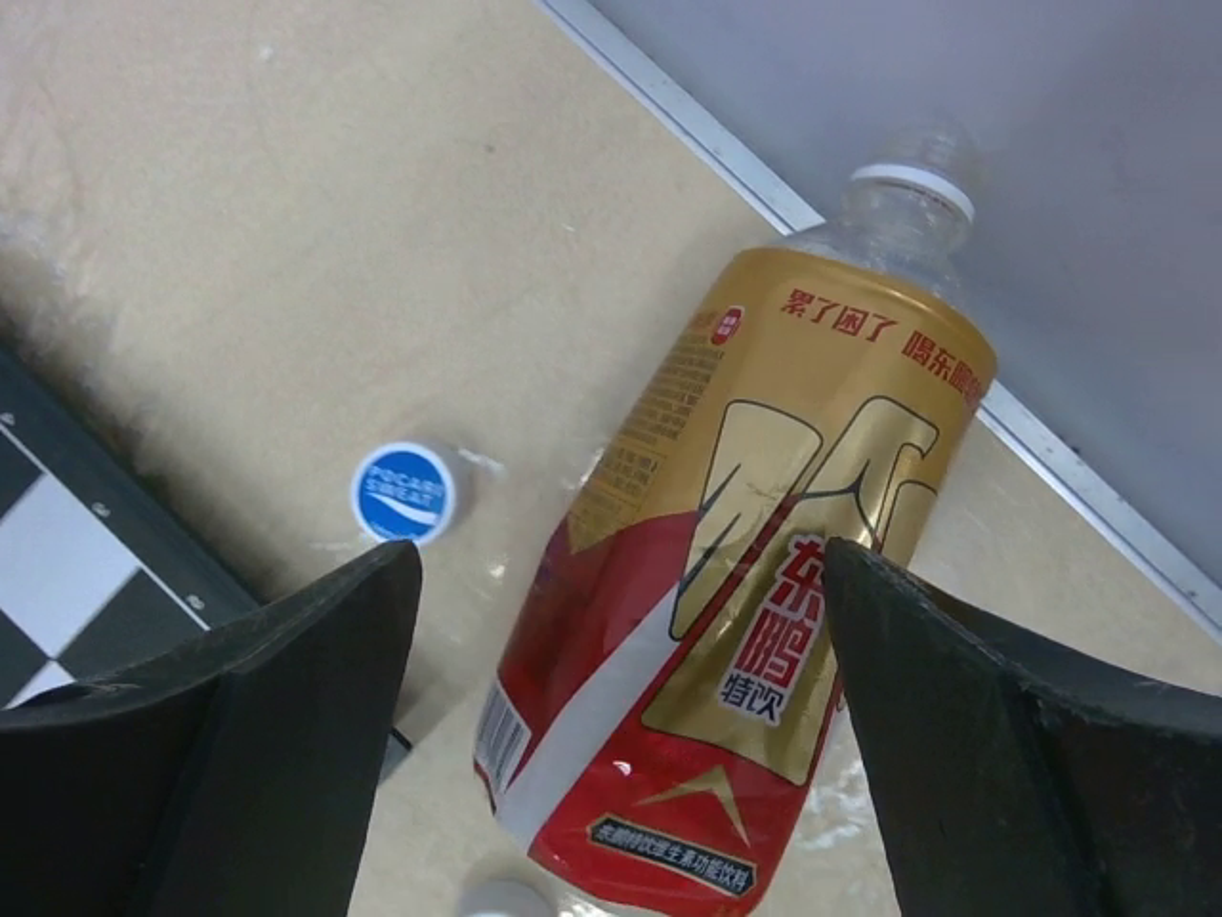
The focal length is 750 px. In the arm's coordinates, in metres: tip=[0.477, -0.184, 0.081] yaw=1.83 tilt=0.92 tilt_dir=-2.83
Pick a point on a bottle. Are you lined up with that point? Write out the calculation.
Bottle: pixel (663, 698)
Going straight down, the gripper lands at: (619, 560)
Error right in the image ≈ 0.009 m
Error up in the image ≈ -0.024 m
Image right, in the arm's axes = (cos(yaw), sin(yaw)) = (cos(1.83), sin(1.83)) = (-0.256, 0.967)
Image up, in the arm's axes = (-sin(yaw), cos(yaw)) = (-0.967, -0.256)
Move = error right · image right + error up · image up = 0.009 · (-0.256, 0.967) + (-0.024) · (-0.967, -0.256) = (0.021, 0.015) m
Target = tip + move = (0.477, -0.184) + (0.021, 0.015) = (0.498, -0.169) m
Length of the move = √(0.021² + 0.015²) = 0.026 m
Lined up (within 0.02 m)? 0.026 ≥ 0.02, so no
